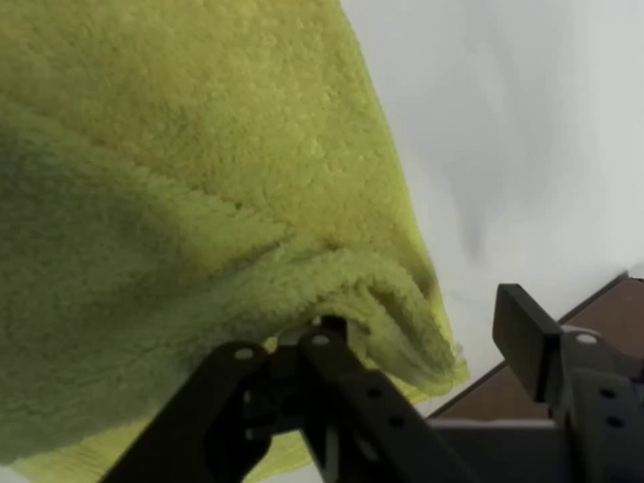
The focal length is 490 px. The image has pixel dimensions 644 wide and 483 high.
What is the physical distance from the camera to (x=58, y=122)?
112mm

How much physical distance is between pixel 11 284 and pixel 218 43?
0.076 meters

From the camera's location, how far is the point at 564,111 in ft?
0.609

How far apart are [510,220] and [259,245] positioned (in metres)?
0.114

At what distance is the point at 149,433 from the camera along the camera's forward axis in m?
0.091

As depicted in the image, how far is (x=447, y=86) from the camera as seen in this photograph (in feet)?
0.538

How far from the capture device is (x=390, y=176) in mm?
147

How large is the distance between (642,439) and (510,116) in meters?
0.126

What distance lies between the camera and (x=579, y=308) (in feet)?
0.747

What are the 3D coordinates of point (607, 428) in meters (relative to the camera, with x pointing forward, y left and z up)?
(0.084, -0.049, -0.033)

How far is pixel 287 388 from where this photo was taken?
4.55 inches

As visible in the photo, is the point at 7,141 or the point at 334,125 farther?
the point at 334,125

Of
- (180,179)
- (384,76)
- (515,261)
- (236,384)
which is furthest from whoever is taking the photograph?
(515,261)

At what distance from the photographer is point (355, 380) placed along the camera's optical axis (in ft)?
0.325

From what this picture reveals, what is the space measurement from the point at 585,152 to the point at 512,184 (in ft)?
0.117

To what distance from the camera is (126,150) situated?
11.9 centimetres

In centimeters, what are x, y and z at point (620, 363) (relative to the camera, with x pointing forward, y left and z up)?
(11.5, -7.1, -2.9)

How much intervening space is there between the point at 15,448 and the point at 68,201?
65mm

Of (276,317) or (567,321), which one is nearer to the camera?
(276,317)

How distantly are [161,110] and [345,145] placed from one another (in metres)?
0.049

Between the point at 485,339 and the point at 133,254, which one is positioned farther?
the point at 485,339

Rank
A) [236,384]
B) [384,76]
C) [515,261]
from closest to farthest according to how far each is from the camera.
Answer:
1. [236,384]
2. [384,76]
3. [515,261]

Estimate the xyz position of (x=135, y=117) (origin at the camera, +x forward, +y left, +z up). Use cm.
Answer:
(11.8, 4.4, 2.9)
